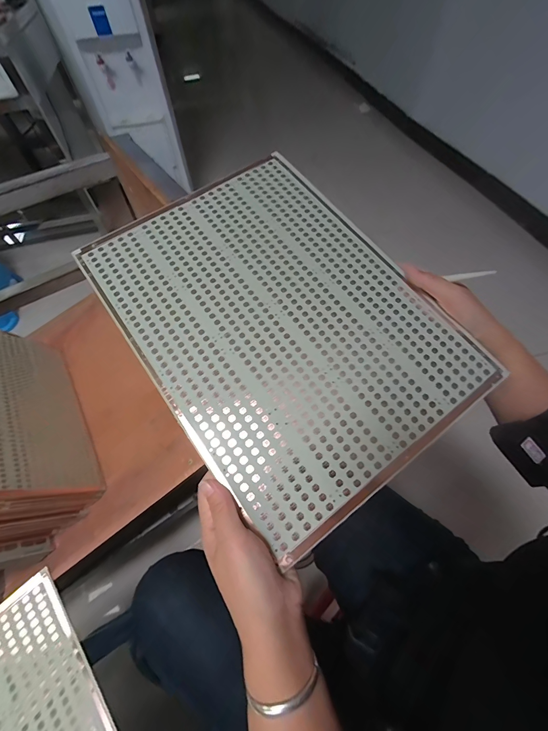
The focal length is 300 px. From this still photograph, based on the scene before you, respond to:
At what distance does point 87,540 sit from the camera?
540mm

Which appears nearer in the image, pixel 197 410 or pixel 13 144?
pixel 197 410

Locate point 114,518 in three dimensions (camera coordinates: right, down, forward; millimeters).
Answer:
(-295, 283, 561)

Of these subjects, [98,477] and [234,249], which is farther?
[98,477]

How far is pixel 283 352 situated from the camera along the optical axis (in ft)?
1.039

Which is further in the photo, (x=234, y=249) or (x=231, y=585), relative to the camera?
(x=234, y=249)

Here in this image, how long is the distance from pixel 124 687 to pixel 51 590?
8.65 inches

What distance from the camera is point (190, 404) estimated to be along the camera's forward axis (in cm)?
29.4

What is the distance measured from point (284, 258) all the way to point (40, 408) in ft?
1.846

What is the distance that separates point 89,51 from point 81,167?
82.4 cm

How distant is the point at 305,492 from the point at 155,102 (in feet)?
5.172

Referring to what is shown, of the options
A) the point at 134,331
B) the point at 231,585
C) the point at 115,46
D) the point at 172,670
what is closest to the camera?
the point at 231,585

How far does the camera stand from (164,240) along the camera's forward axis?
1.199 ft

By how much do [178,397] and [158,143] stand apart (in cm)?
148.8

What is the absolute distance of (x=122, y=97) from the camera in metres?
1.185

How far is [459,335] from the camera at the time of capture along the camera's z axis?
327mm

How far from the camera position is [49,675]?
32.3cm

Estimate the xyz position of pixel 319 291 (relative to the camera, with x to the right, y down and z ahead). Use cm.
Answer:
(5.1, -8.4, 34.4)

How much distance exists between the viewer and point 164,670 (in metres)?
0.363

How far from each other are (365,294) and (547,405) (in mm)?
232

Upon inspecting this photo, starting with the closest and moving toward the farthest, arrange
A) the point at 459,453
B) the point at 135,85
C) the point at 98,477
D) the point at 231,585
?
the point at 231,585, the point at 98,477, the point at 459,453, the point at 135,85

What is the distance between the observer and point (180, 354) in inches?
12.40

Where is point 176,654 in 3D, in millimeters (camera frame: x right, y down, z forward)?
(-113, 336, 355)
